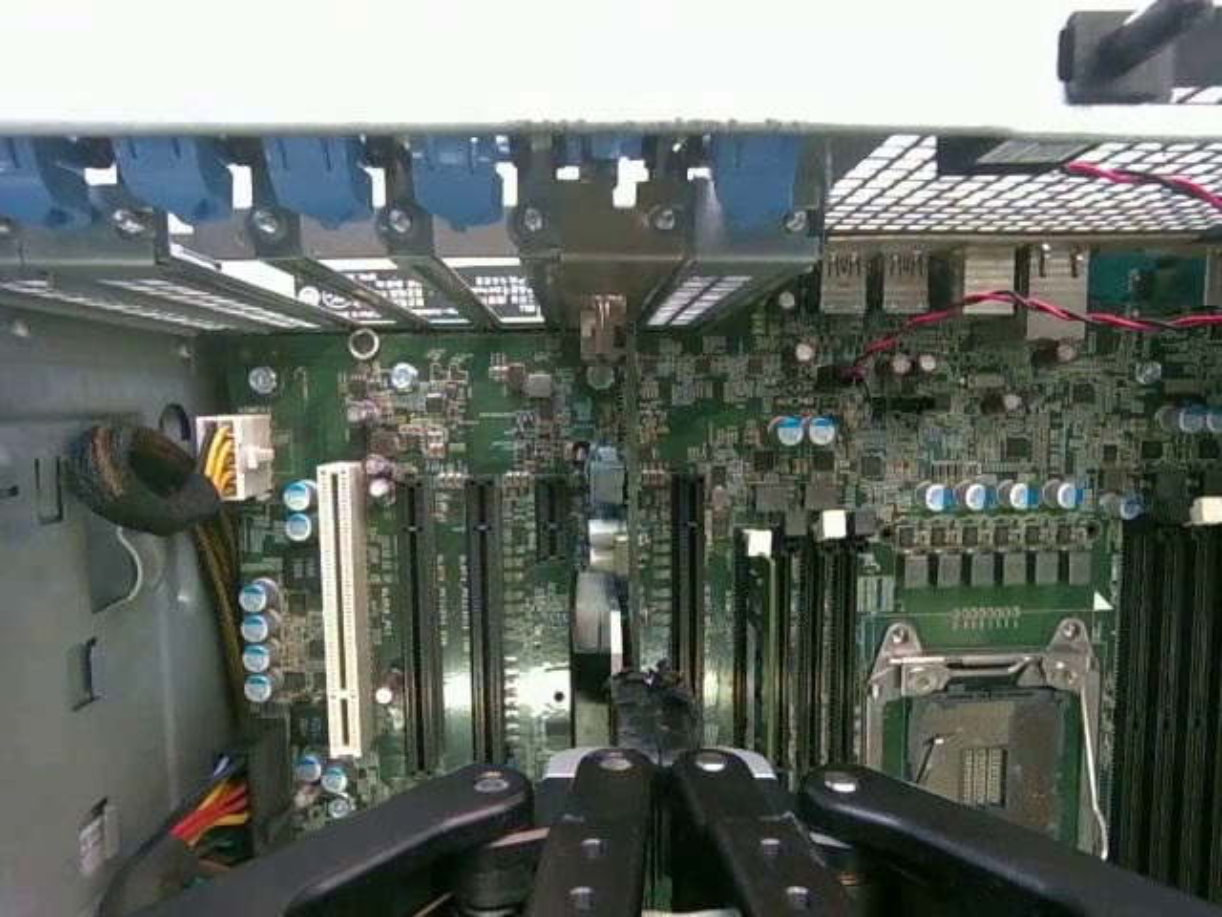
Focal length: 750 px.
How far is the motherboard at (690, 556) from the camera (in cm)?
23.4
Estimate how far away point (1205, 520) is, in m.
0.218
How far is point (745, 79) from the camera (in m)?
0.076
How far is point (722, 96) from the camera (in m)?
0.077
